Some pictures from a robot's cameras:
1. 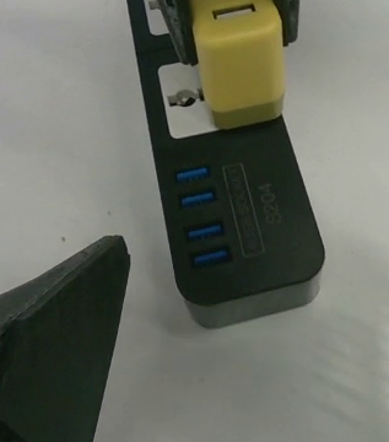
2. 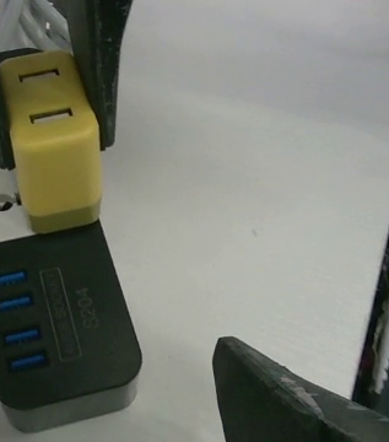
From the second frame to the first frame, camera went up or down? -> down
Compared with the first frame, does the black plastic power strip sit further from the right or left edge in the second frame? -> right
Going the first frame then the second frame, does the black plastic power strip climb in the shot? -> no
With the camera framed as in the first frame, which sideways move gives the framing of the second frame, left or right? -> right
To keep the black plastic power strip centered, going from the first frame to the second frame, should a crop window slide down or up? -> down
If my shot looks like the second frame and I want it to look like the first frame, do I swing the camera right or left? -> left
